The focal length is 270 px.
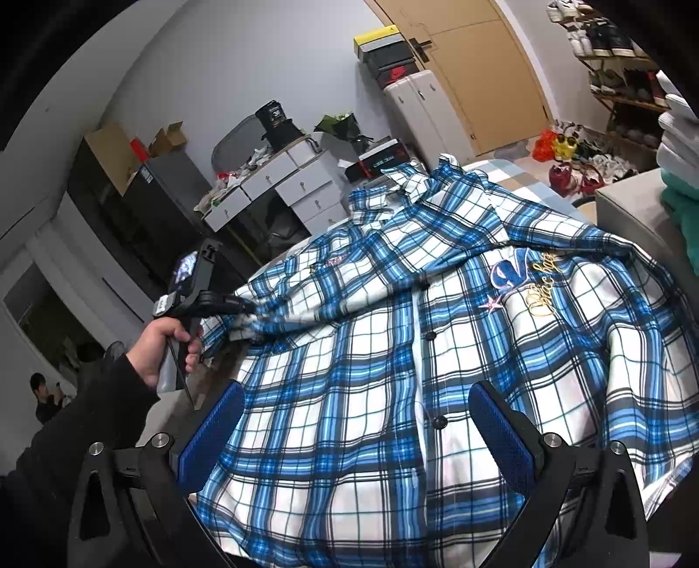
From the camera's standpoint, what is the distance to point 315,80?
52.79 inches

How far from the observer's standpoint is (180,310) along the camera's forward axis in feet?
0.92

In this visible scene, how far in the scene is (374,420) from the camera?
0.22 m

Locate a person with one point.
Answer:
(43,393)

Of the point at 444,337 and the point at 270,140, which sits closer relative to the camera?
the point at 444,337

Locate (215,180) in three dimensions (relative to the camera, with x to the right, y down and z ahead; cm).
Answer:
(-114.9, -97.8, 178.7)

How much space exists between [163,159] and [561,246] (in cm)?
221.6

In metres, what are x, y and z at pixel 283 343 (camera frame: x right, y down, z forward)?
(-0.109, 0.063, 0.383)

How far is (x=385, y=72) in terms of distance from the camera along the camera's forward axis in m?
1.07

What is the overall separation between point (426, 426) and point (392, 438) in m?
0.03

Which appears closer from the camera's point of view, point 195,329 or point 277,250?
point 195,329

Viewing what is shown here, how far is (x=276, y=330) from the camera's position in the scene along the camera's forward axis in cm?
39.0

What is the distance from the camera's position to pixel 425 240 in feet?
1.20

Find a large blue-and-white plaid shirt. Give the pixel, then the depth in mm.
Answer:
[437, 332], 250 mm

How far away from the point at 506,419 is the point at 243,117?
217.7cm

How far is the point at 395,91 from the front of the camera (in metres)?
1.07

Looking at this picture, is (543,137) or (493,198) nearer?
(493,198)

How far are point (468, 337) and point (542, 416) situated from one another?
0.340 feet

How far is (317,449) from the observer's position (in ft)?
0.72
